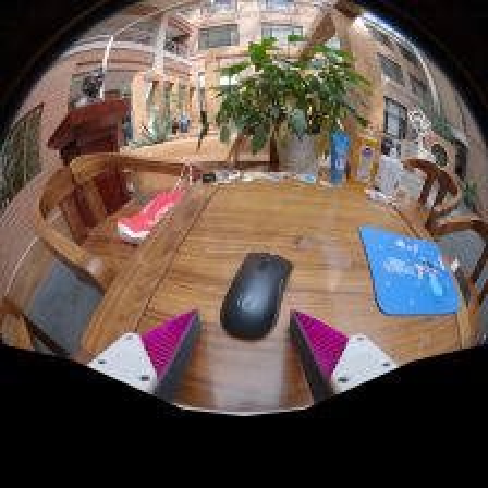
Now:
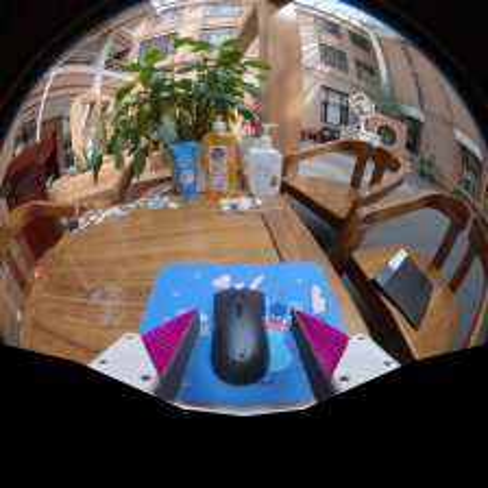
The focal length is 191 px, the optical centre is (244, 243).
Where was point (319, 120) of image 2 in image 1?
[382, 130]
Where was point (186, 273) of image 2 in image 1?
[378, 235]
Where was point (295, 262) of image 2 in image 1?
[426, 241]
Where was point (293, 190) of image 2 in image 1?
hidden
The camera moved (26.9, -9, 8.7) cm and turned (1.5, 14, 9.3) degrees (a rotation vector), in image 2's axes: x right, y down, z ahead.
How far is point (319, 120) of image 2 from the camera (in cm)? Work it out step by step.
Match in image 1: (382, 130)
Lens distortion: too large to triangulate
Estimated depth ≈ 585.3 cm
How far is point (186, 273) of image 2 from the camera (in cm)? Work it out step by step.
Match in image 1: (378, 235)
Lens distortion: too large to triangulate
Estimated depth ≈ 28.2 cm
